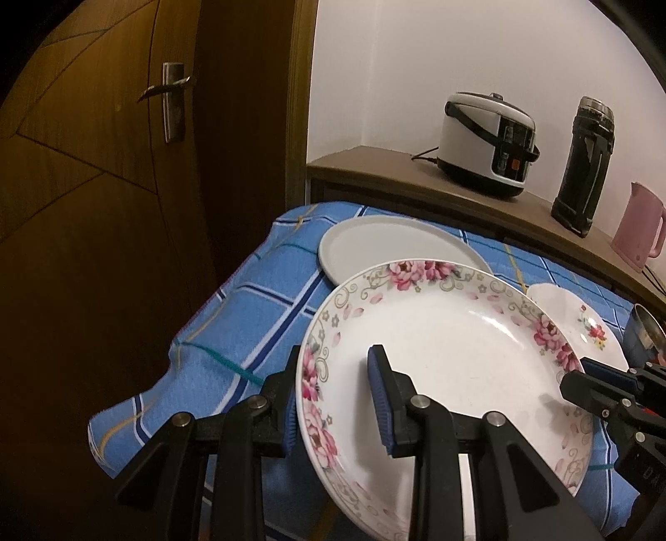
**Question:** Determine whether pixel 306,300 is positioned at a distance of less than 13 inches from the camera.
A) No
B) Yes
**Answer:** B)

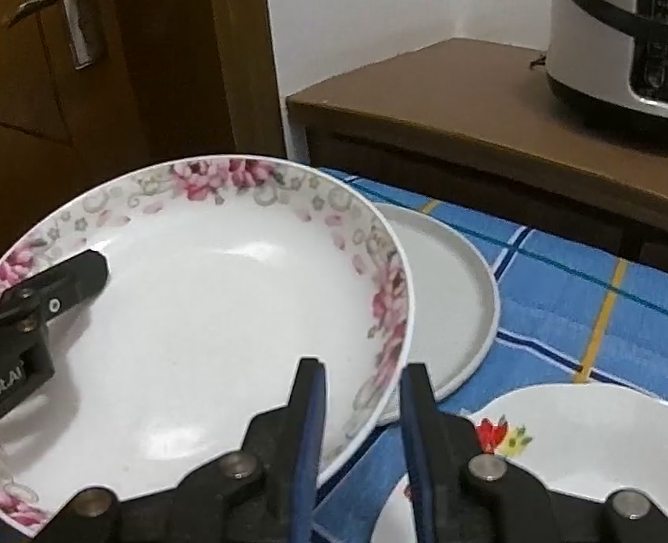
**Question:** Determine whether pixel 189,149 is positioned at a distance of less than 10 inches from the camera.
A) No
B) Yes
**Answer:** A)

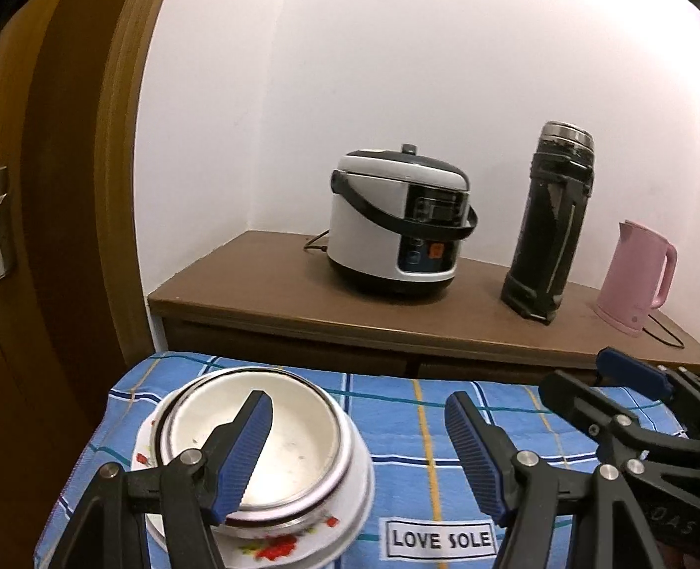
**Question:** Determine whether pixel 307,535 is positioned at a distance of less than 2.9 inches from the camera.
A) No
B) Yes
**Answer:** A)

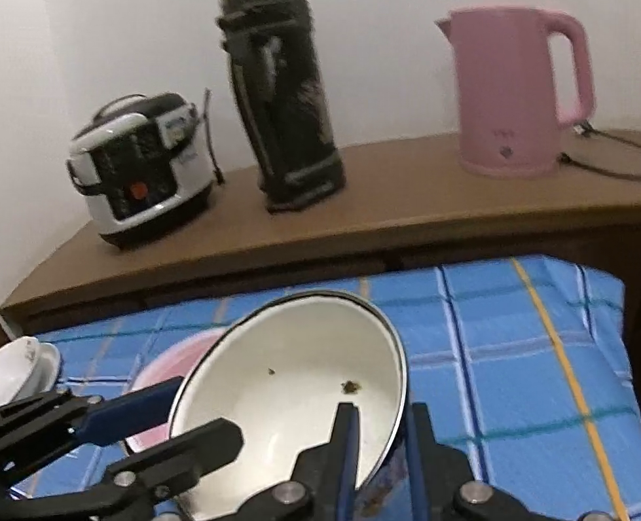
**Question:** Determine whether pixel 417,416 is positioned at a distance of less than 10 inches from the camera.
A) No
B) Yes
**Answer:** B)

